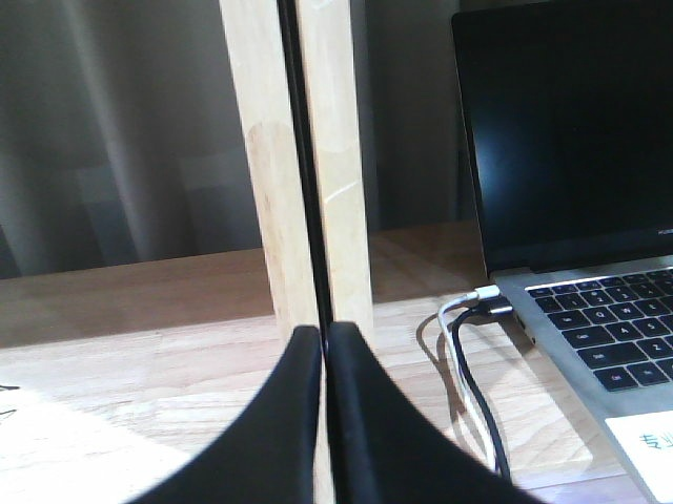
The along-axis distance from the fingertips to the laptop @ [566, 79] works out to 33.5 centimeters.
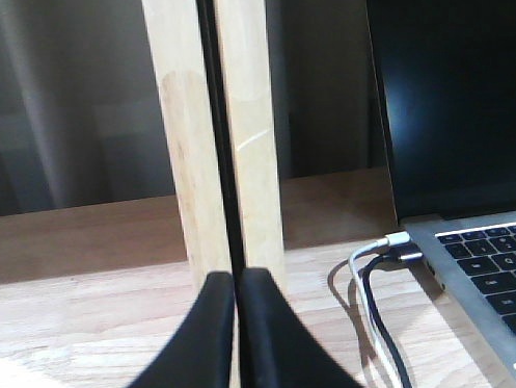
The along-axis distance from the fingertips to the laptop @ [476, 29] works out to 33.6 centimeters.
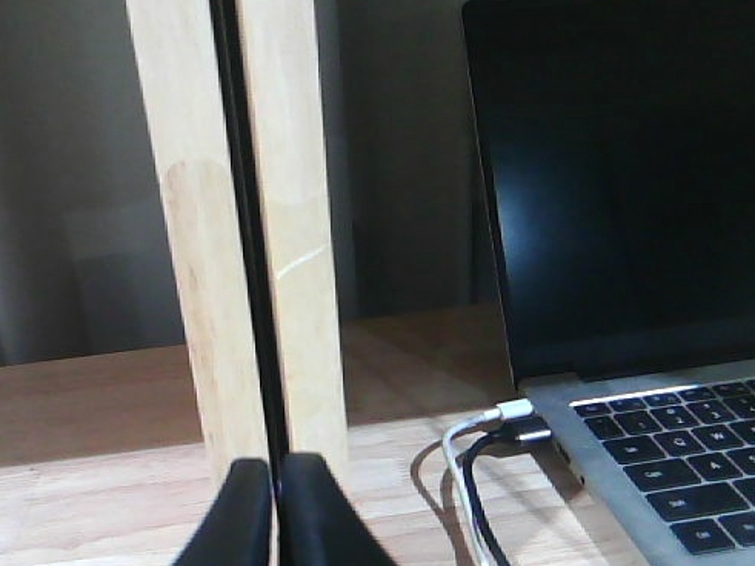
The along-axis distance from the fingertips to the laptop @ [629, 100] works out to 33.4 centimeters.
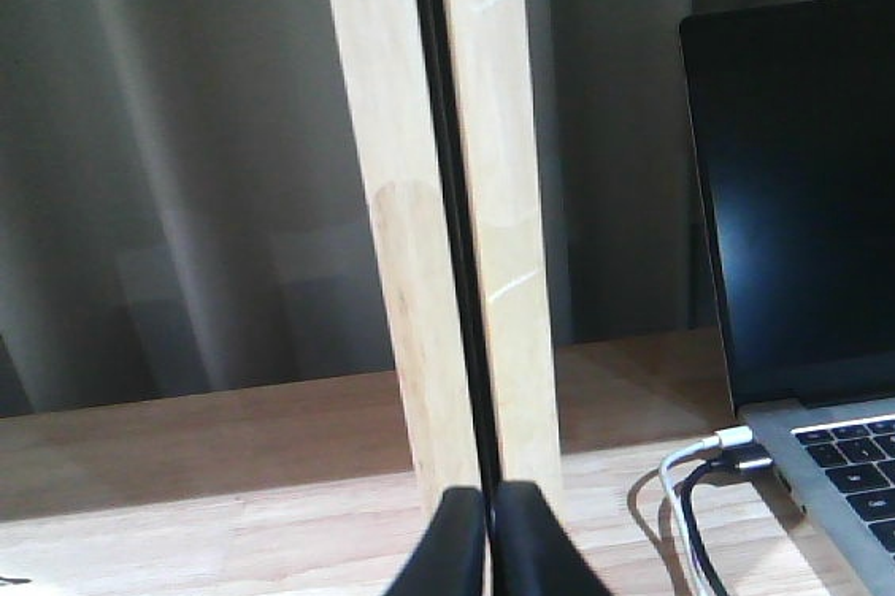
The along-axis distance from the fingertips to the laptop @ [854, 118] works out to 33.6 centimeters.
